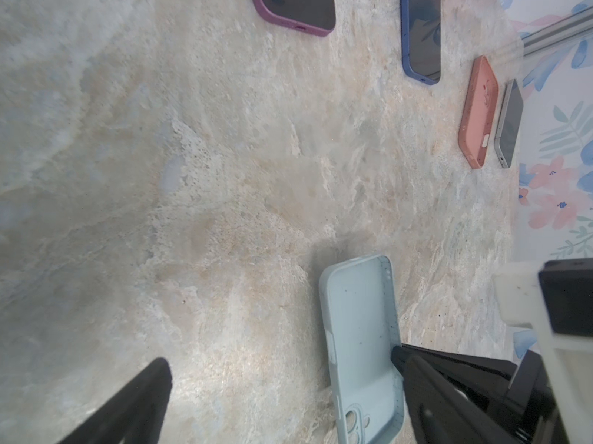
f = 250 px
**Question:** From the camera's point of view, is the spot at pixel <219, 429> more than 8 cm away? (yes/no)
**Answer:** Yes

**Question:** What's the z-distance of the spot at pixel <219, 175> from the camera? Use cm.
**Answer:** 15.0

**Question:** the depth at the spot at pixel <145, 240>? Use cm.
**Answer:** 12.7

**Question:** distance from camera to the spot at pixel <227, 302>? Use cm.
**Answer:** 15.3

